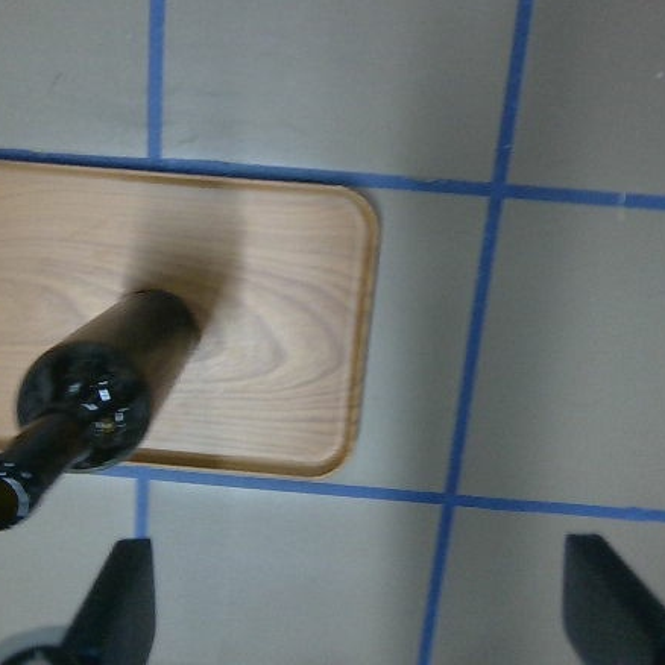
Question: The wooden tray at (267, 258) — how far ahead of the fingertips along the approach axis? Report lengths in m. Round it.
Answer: 0.36m.

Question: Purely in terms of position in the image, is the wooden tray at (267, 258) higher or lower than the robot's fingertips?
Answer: Higher.

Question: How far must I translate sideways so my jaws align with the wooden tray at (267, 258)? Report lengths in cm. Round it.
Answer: 4cm left.

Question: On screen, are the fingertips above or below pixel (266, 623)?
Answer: Above.

